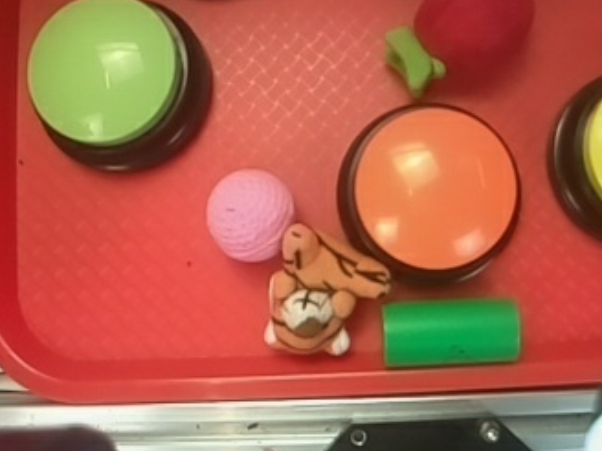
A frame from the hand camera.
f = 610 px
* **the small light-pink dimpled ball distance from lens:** 26.8 cm.
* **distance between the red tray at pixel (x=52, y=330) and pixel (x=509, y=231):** 22.3 cm.
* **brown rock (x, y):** Not in view.
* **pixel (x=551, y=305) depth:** 28.1 cm.
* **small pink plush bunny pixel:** No small pink plush bunny visible.
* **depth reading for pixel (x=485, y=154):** 26.3 cm.
